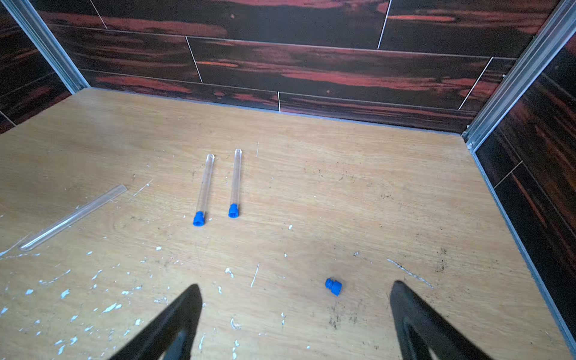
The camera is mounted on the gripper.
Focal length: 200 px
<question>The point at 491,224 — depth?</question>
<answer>It's about 33.7 cm away.</answer>
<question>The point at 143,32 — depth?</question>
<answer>It's about 51.2 cm away.</answer>
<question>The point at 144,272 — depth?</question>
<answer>It's about 29.2 cm away.</answer>
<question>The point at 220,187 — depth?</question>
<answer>It's about 38.9 cm away.</answer>
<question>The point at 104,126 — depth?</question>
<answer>It's about 52.2 cm away.</answer>
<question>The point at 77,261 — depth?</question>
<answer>It's about 30.4 cm away.</answer>
